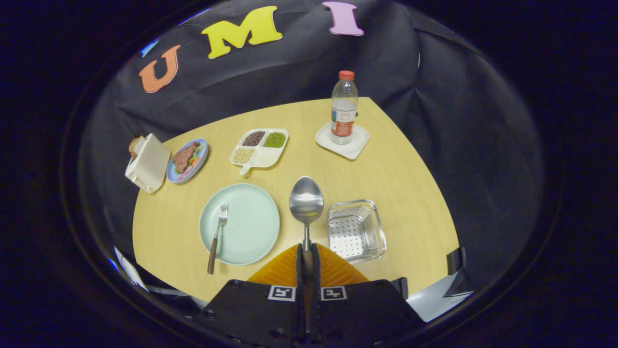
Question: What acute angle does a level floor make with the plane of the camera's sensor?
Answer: 34 degrees

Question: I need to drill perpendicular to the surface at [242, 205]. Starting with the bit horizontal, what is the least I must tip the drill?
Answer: 86 degrees

